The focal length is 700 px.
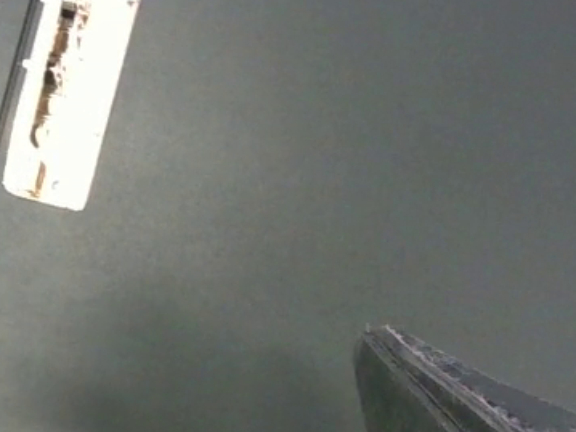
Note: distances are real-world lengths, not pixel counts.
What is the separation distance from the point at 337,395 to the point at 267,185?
7.5 centimetres

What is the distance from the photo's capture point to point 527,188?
0.849ft

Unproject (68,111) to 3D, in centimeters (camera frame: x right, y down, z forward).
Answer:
(-7.5, -3.6, 23.0)

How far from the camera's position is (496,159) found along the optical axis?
10.15 inches

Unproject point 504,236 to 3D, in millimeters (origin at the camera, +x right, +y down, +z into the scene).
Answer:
(73, 8, 255)

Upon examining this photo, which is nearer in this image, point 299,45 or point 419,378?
point 419,378

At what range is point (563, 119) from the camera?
264 millimetres

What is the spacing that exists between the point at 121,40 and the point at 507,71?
0.135 m

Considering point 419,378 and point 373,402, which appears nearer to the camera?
point 419,378

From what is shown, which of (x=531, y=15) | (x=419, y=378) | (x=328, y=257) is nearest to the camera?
(x=419, y=378)

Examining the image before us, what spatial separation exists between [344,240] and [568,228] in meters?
0.079

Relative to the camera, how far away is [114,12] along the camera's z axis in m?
0.236

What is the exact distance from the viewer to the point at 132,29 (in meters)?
0.237

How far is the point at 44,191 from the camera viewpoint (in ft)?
0.739

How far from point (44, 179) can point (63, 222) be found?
16 mm

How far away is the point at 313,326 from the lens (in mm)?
239

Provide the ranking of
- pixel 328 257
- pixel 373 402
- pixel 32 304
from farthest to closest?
pixel 328 257
pixel 32 304
pixel 373 402

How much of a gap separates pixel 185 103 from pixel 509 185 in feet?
0.380

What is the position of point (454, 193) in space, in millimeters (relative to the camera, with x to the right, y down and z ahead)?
(56, -7, 253)

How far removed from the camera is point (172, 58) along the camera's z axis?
0.784ft

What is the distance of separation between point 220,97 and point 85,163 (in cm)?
5.1

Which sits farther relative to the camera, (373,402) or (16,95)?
(16,95)

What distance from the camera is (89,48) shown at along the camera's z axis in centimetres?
23.3
